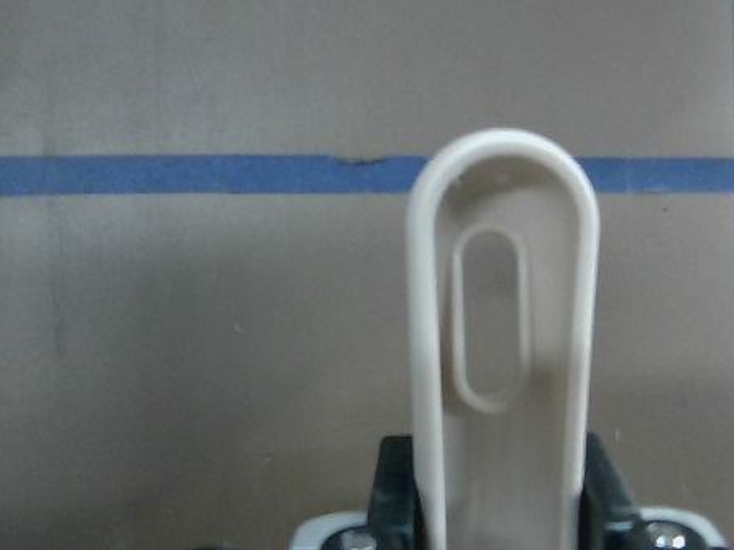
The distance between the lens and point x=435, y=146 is twenty-one centimetres.
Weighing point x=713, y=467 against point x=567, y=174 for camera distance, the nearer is point x=567, y=174.
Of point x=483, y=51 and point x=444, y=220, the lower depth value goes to point x=444, y=220.
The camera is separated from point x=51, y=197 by twenty centimetres.
